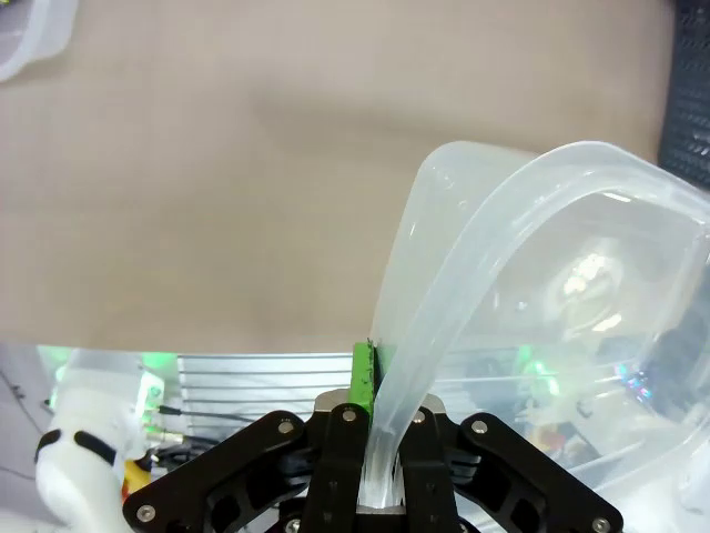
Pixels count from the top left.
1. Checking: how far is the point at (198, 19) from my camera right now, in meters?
0.264m
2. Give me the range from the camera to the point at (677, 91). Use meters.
0.364m
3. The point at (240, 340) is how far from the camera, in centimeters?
40.1cm
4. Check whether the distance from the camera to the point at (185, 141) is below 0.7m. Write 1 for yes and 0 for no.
1
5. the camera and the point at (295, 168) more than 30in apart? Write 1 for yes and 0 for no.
0
